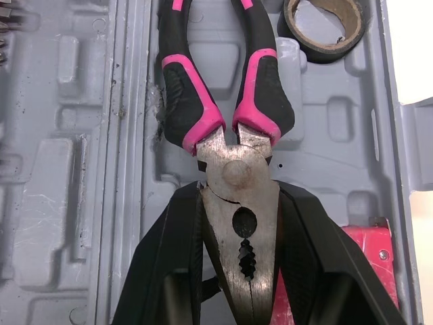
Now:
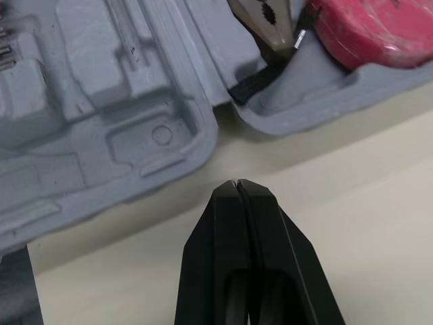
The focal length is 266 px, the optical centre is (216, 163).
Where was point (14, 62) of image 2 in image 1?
out of view
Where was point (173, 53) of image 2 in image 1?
[106, 256]
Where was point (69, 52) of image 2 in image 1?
[23, 217]
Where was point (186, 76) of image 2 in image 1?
[107, 283]
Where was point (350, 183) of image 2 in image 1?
out of view
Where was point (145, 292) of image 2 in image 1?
out of view
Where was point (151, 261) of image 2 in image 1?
out of view
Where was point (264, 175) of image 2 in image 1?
out of view
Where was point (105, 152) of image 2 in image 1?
[26, 308]
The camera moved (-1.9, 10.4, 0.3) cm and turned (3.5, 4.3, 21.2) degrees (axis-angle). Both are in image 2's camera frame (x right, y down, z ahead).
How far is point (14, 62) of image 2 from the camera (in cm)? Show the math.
Same point in image 1: out of view, so can't triangulate
Depth ≈ 10.7 cm
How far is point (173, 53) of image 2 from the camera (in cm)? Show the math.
Same point in image 1: (106, 256)
Lens distortion: small
With the camera's turn undone = (106, 256) rotated by (-3.5, -4.3, -21.2) degrees = (126, 317)
Disparity in y = 317 - 53 = 264 px
Pixels from centre = 317 - 163 = 154 px
Depth = (focal length · move down - pixels from centre · move ahead) / disparity = (266 · 10.4 - 154 · 0.3) / 264 = (2766.4 - 46.2) / 264 = 2720.2 / 264 = 10.3 cm
